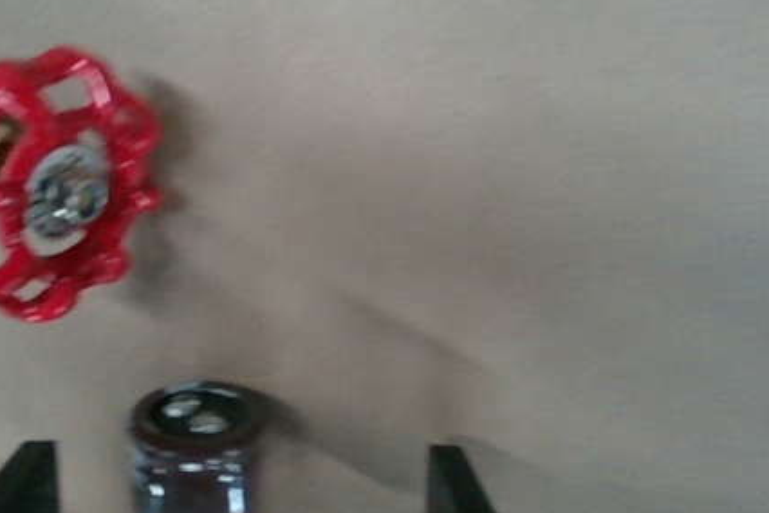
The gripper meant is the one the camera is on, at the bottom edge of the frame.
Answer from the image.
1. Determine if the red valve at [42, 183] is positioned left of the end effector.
yes
